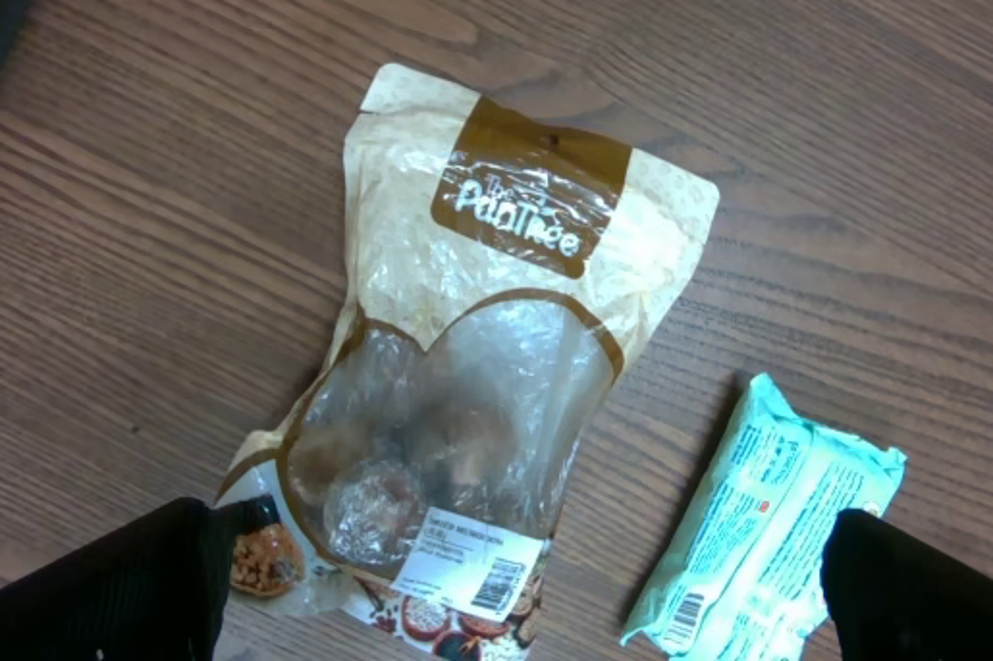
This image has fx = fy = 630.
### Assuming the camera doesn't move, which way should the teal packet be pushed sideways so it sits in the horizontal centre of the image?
left

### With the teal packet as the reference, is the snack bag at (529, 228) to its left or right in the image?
left

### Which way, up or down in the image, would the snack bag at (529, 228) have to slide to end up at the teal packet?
down

